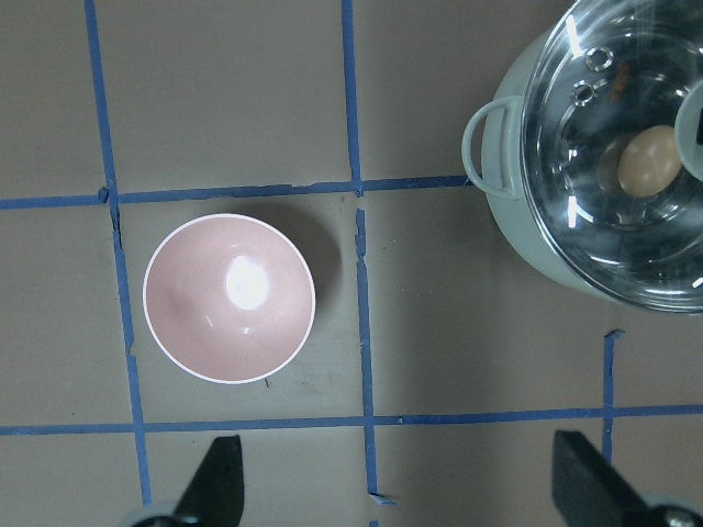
Query: Judge whether the pink bowl at 229,298 lies more than 10in away from the camera. (yes/no)
Result: Yes
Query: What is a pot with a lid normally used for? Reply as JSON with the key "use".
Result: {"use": "cooking food"}
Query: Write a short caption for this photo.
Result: A bowl and a lidded pot sit on a surface marked with a grid of blue tape.
Query: Can you tell how far the spot at pixel 427,74 is from the camera? Give it in inches. A rough figure will do.
Result: 19in
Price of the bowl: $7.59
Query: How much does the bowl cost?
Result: $7.59
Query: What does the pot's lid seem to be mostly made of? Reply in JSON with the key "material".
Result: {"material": "glass"}
Query: Tell me how far into the scene the spot at pixel 505,356 sits, measured from the camera. Give it in inches. A rough figure will do.
Result: 20in
